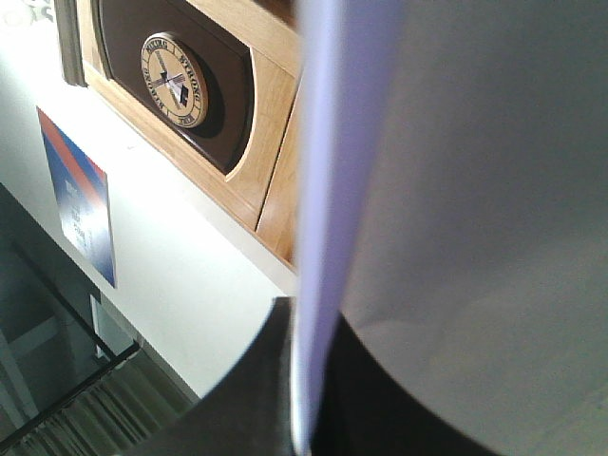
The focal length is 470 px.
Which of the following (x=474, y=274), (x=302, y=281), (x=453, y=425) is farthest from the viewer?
(x=474, y=274)

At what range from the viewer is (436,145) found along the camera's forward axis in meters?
0.295

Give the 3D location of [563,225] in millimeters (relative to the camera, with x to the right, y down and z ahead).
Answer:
(152, 7, 275)

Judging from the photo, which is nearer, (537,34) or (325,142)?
(325,142)

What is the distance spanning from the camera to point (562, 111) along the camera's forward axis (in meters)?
0.244

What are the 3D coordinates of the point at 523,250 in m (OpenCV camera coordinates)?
(0.144, 0.024, 0.307)

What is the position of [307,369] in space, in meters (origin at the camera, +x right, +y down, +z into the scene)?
(0.001, 0.037, 0.111)

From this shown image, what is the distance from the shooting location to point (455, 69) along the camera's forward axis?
26.8 centimetres

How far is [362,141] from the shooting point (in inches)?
9.90

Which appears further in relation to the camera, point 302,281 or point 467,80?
point 467,80

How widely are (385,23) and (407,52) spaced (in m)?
0.044

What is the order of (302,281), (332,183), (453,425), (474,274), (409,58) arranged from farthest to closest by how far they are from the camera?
(474,274) > (409,58) > (453,425) > (332,183) > (302,281)

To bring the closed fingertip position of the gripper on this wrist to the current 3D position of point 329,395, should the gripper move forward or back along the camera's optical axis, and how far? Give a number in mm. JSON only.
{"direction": "back", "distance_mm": 40}

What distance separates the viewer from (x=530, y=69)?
24.8cm

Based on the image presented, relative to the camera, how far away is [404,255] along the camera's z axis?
353mm

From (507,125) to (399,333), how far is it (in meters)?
0.214

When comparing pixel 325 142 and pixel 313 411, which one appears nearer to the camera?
pixel 313 411

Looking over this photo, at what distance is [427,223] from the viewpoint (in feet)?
1.083

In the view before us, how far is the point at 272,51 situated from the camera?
744 millimetres

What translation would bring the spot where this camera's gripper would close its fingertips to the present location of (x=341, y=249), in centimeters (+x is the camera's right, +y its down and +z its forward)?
(1.6, -1.5, 7.1)

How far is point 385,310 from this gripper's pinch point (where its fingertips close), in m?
0.288

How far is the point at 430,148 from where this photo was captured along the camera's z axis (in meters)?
0.299

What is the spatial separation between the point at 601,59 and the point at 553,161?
0.231ft

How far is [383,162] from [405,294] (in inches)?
4.53

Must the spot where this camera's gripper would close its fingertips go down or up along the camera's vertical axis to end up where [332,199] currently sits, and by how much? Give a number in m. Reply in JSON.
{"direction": "up", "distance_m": 0.036}

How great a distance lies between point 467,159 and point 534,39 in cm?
7.4
